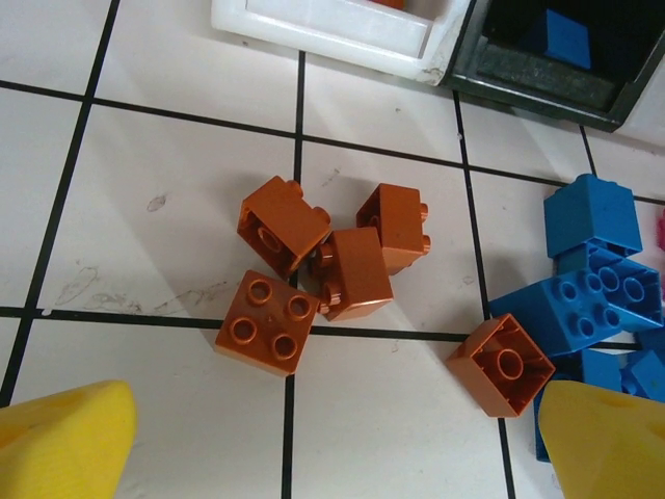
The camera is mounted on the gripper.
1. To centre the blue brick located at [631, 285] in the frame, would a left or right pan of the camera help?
right
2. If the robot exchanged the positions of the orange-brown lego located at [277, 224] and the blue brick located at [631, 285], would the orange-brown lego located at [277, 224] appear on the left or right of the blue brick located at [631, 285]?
right
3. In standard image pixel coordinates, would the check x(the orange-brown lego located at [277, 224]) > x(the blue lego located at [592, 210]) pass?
no
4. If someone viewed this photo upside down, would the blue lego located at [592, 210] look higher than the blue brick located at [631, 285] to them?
no
